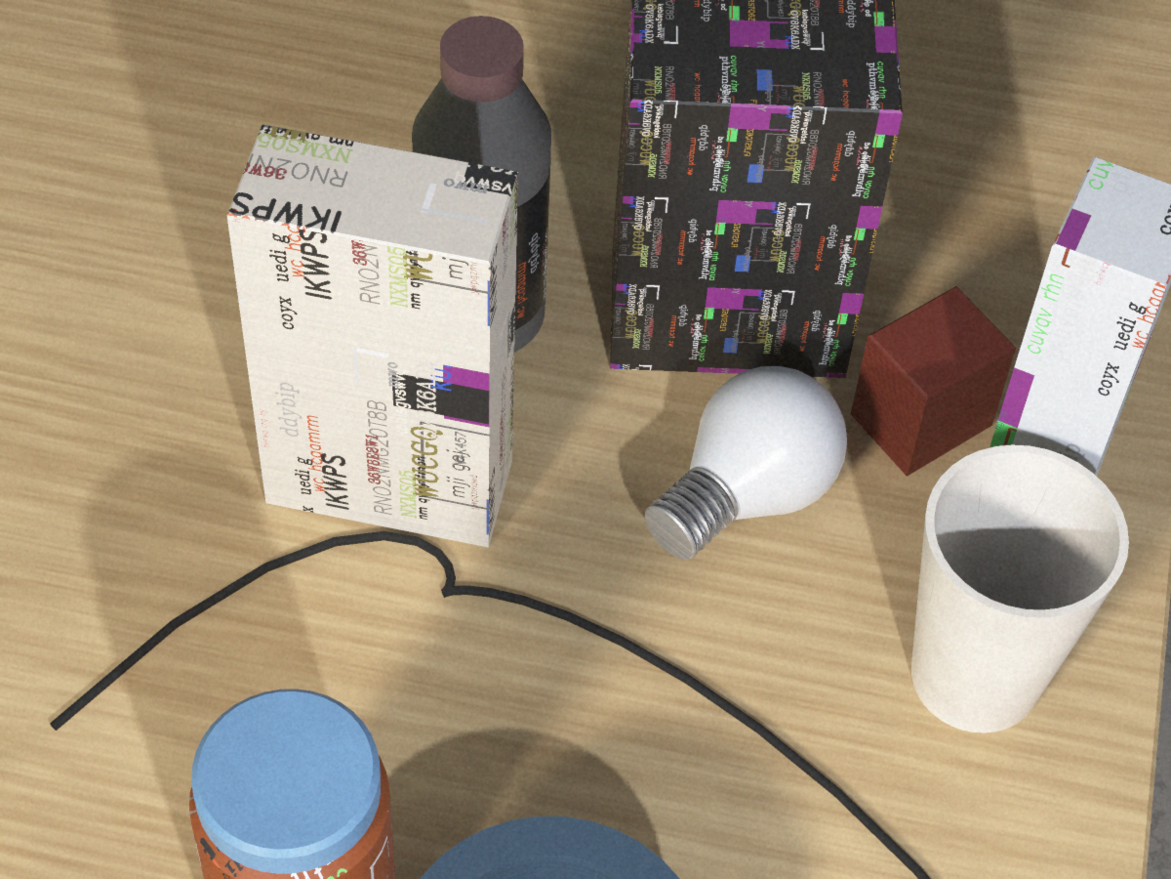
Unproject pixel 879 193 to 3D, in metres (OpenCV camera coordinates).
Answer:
(0.107, -0.090, 0.881)

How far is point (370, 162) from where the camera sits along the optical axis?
2.632 ft

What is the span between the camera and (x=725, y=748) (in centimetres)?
88.1

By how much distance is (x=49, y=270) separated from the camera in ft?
3.26

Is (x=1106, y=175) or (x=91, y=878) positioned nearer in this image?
(x=1106, y=175)

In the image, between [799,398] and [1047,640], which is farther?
[799,398]

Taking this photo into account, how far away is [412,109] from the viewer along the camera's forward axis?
1.05m

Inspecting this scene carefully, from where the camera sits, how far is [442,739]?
87.8 centimetres

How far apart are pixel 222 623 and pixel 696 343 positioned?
21.7cm

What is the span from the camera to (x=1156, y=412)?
97.3cm

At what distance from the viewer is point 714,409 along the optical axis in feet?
2.99

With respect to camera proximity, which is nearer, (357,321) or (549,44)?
(357,321)

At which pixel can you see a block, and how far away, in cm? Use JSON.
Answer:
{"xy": [931, 380], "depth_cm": 91.0}

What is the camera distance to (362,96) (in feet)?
3.45

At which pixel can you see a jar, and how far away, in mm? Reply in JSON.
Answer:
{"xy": [291, 792], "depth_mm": 723}

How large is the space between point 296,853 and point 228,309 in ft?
1.08

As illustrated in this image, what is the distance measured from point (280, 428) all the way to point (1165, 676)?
3.613ft

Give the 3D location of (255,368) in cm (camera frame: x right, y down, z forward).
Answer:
(-11.8, -2.5, 85.8)

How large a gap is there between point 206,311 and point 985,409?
1.038 ft
